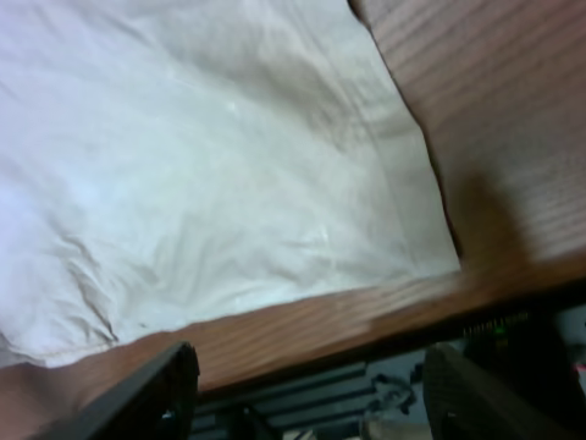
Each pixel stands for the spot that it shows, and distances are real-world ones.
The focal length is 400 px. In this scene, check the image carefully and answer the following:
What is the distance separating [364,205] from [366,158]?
32mm

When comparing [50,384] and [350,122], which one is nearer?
[350,122]

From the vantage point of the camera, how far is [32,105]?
289 mm

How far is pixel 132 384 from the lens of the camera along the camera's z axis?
71 mm

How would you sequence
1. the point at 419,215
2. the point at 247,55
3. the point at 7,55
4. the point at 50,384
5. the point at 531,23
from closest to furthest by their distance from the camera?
the point at 531,23 → the point at 247,55 → the point at 419,215 → the point at 7,55 → the point at 50,384

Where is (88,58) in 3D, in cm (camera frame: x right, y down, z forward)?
(-13.4, -10.6, 26.4)

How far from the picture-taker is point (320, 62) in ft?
0.75

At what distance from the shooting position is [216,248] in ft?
0.99

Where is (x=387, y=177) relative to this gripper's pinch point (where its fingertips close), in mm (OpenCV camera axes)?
(57, -61, 154)

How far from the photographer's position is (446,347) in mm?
86

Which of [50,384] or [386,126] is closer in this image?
[386,126]

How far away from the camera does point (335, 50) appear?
225 mm

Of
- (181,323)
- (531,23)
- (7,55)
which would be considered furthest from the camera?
(181,323)

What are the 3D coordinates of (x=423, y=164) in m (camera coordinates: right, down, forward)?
(0.080, -0.034, 0.240)

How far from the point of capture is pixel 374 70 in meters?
0.22

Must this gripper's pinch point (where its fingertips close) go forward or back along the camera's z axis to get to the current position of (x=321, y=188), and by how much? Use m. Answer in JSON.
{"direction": "forward", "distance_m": 0.165}

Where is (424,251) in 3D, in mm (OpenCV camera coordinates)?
(89, 21, 264)

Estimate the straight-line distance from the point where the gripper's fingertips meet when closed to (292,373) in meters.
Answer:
0.28

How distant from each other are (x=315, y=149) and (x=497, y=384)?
0.638 ft

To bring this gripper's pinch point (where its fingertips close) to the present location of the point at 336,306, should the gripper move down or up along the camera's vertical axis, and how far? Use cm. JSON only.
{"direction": "down", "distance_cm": 3.3}

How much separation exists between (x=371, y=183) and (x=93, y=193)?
210 millimetres

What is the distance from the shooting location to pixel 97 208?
0.31 meters

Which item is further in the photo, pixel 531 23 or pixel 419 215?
pixel 419 215

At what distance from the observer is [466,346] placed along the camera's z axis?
0.779ft

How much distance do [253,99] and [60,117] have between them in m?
0.15

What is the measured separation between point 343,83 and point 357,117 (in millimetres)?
21

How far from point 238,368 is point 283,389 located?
0.162 ft
